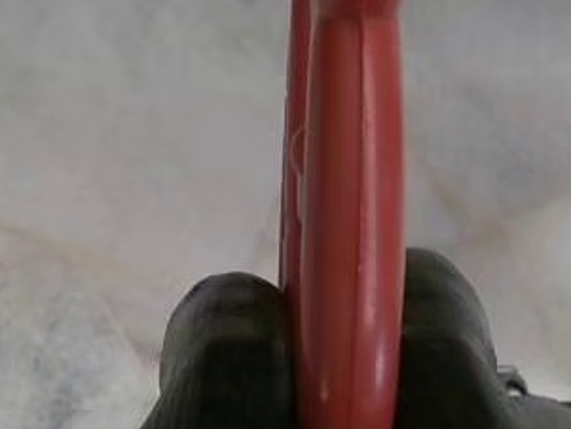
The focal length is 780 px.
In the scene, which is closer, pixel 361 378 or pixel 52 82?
pixel 361 378

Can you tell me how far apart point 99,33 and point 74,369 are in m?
0.287

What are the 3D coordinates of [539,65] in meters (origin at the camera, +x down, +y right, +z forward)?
(-0.120, 0.206, 0.637)

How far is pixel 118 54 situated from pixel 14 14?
0.320 ft

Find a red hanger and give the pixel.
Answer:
[355,145]

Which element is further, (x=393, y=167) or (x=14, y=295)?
(x=14, y=295)

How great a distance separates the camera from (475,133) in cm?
63.8

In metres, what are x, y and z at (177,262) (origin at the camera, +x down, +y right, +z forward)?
(0.042, -0.091, 0.649)

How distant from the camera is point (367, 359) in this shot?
0.197 ft

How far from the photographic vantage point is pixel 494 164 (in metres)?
0.637

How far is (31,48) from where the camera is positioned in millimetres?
658

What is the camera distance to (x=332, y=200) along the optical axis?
0.061m

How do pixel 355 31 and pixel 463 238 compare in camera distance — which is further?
pixel 463 238

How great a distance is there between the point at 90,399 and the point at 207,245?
6.60 inches

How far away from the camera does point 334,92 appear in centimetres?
6.2

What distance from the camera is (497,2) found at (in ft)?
2.097

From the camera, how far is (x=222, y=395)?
2.37 inches

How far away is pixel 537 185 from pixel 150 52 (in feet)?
1.110
